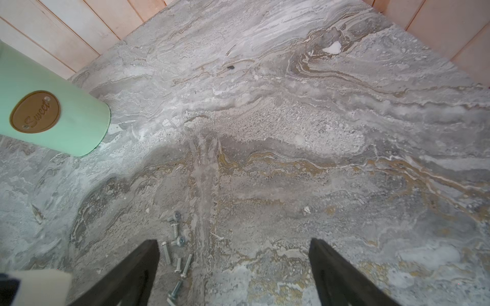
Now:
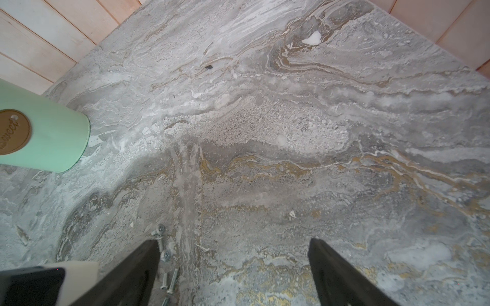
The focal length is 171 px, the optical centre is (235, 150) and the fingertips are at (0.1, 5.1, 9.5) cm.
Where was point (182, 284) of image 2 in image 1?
[195, 270]
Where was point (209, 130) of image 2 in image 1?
[229, 126]
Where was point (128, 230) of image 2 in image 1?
[144, 215]
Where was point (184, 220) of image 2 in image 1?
[200, 209]
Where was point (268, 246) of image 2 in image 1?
[282, 239]
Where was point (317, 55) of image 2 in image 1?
[336, 64]
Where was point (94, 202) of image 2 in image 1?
[111, 187]
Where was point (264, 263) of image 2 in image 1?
[277, 254]
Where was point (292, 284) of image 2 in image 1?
[304, 276]
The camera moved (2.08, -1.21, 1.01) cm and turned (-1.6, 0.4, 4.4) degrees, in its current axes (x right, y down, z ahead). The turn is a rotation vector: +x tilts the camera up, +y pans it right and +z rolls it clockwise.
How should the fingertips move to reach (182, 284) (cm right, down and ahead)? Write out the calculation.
In image 1: (195, 270)
Lens distortion: small
Without the rotation = (195, 270) rotated by (1.6, -0.4, -4.4) degrees = (204, 266)
Shift in x = 204 - 182 = 22 px
Pixels from centre = 204 - 235 = -31 px
Depth = (focal length · move right - pixels from centre · move ahead) / shift = (171 · 2.08 - (-31) · 1.01) / 22 = (355.68 - (-31.31)) / 22 = 386.99 / 22 = 17.6 cm
Right of the camera ≈ -5.5 cm
Down from the camera ≈ 12.9 cm
From the fingertips = (right, down, depth) - fingertips = (-5.5, 12.9, 17.6) - (0.1, 5.1, 9.5) = (-5.6, 7.8, 8.1) cm
Would closing now pinch that exact spot? no
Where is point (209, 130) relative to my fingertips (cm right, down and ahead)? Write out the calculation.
In image 1: (229, 126)
Lens distortion: small
Without the rotation = (229, 126) rotated by (1.6, -0.4, -4.4) degrees = (226, 122)
Shift in x = 226 - 209 = 17 px
Pixels from centre = 226 - 235 = -9 px
Depth = (focal length · move right - pixels from centre · move ahead) / shift = (171 · 2.08 - (-9) · 1.01) / 17 = (355.68 - (-9.09)) / 17 = 364.77 / 17 = 21.5 cm
Right of the camera = (x - centre x) · depth / focal length = (209 - 235) · 21.5 / 171 = -3.3 cm
Down from the camera = (y - centre y) · depth / focal length = (130 - 150) · 21.5 / 171 = -2.5 cm
From the fingertips = (right, down, depth) - fingertips = (-3.3, -2.5, 21.5) - (0.1, 5.1, 9.5) = (-3.4, -7.6, 12.0) cm
Would closing now pinch that exact spot? no
